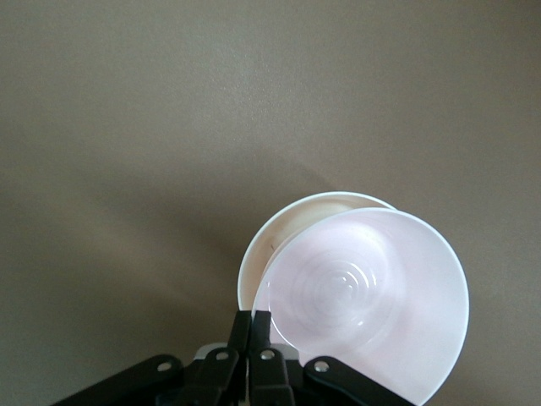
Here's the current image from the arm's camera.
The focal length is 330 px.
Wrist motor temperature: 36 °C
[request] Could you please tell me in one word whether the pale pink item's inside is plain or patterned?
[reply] Plain
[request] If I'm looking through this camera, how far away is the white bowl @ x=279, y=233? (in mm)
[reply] It's 221 millimetres away.
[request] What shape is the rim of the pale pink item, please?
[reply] Its rim is round.
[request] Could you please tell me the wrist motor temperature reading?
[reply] 36 °C
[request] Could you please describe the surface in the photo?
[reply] It is a plain, smooth, brownish-grey surface.
